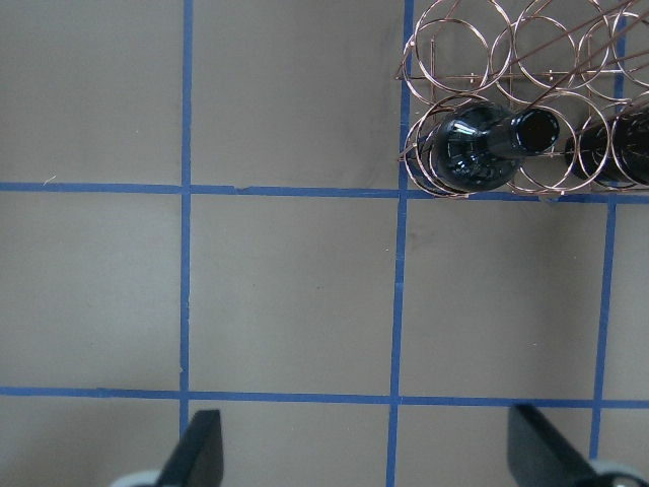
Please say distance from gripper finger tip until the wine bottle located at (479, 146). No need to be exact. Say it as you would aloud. twenty-five centimetres
